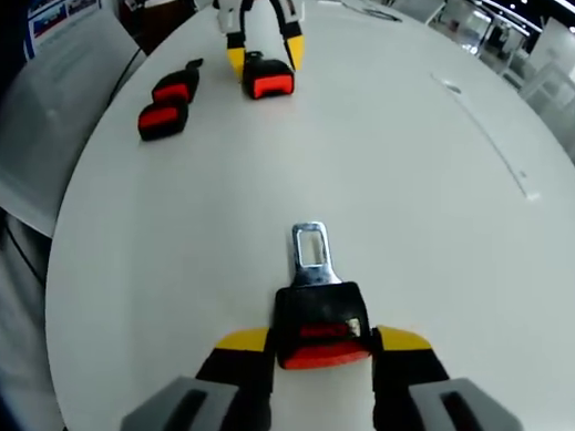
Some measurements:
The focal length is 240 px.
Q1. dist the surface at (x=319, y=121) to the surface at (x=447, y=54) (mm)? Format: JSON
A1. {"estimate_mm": 666}

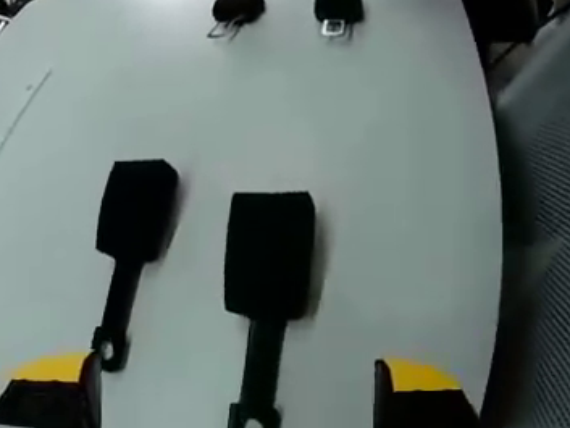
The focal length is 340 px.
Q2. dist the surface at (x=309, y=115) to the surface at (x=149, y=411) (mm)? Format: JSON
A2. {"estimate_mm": 246}

